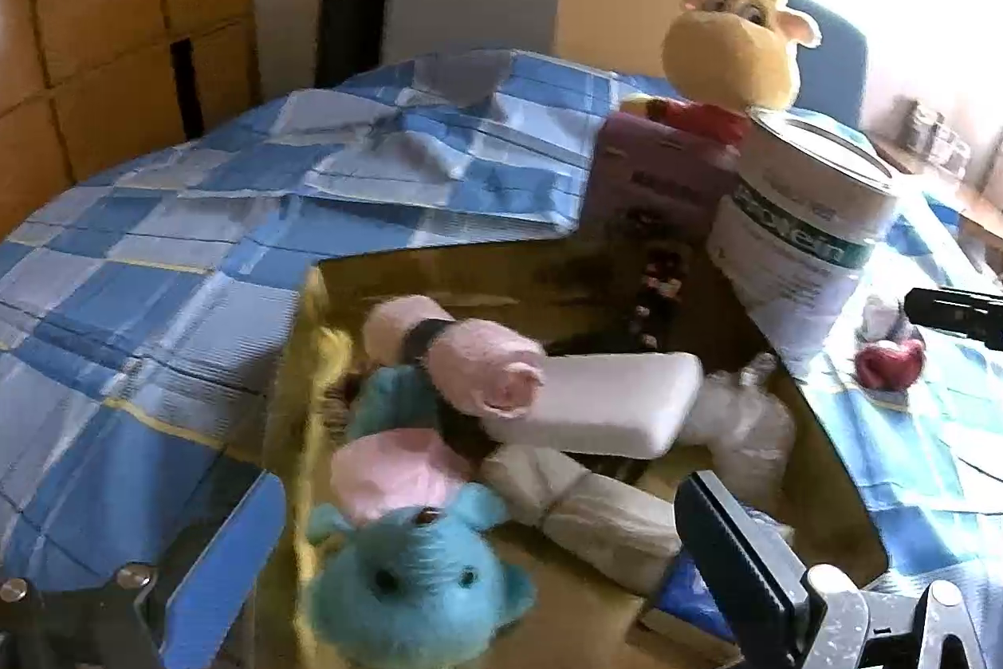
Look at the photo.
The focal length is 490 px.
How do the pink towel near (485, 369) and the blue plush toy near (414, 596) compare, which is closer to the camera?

blue plush toy

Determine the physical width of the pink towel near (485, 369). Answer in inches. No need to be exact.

2

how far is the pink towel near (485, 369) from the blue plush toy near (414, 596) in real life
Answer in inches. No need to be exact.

4

